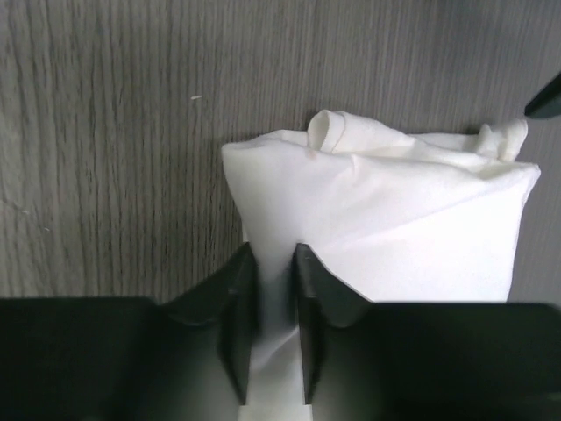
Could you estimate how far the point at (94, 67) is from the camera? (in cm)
11.1 cm or so.
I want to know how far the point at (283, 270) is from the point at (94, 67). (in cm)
That's roughly 9.7 cm.
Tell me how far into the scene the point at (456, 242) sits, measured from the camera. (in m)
The point at (456, 242) sits about 0.199 m away.
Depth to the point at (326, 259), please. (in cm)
About 16.2 cm from the camera.
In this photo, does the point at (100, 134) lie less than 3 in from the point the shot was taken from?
Nope.
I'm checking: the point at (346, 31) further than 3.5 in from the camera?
Yep.
